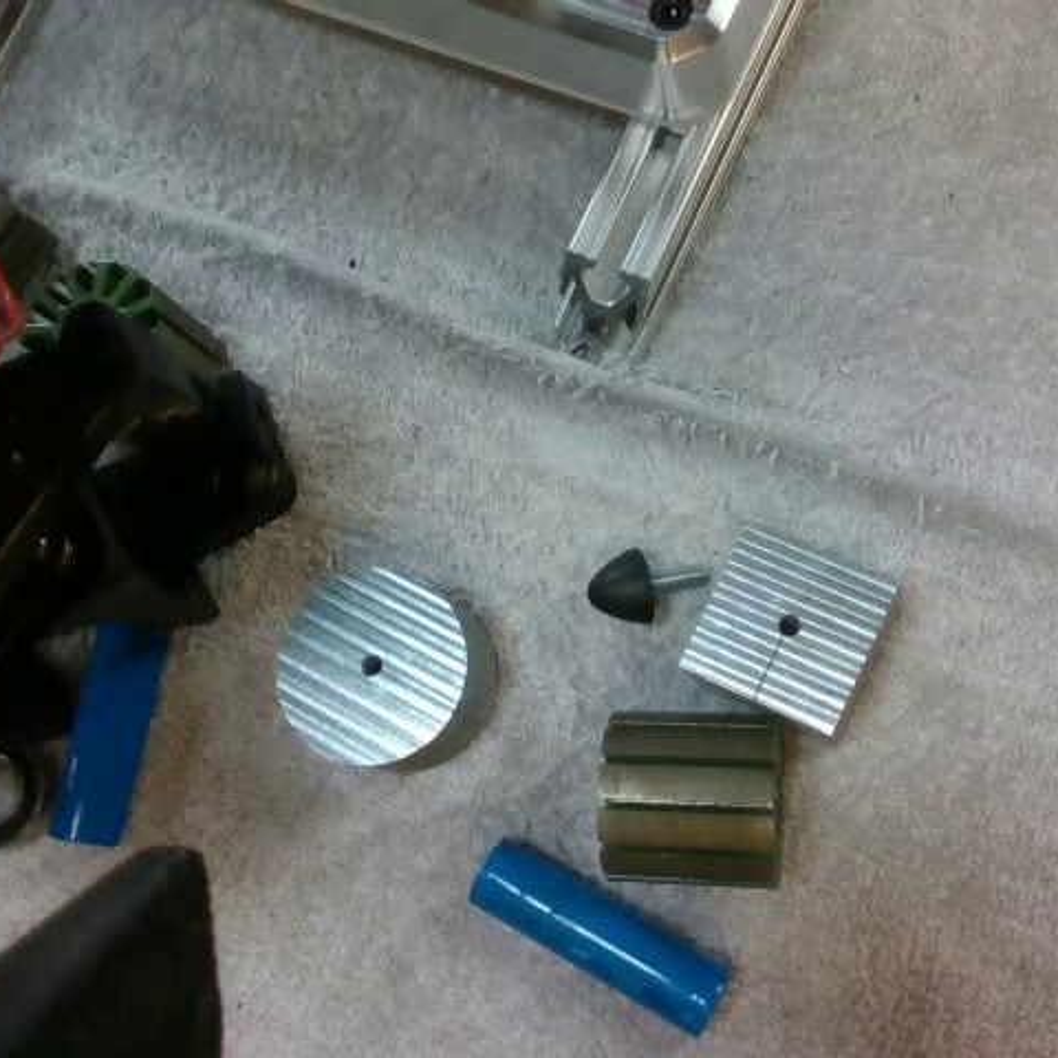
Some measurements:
How wide does the hand have to open to take the small black cone at (624, 594) in mm? Roughly is fine. Say it as you would aloud.

sixteen millimetres

Depth estimate for the small black cone at (624, 594), please. In mm, please. Roughly is fine. Say it as you would aloud.

three hundred thirty-nine millimetres

How far away from the viewer does the blue cylinder at (521, 887) sit in mm? Roughly is fine. Say it as you would aloud.

three hundred twenty-two millimetres

What's the biggest dimension of the blue cylinder at (521, 887) in mm? Roughly is fine. Say it as you would aloud.

sixty-three millimetres

Can I get the width of the blue cylinder at (521, 887) in mm? Roughly is fine. Say it as you would aloud.

seventeen millimetres

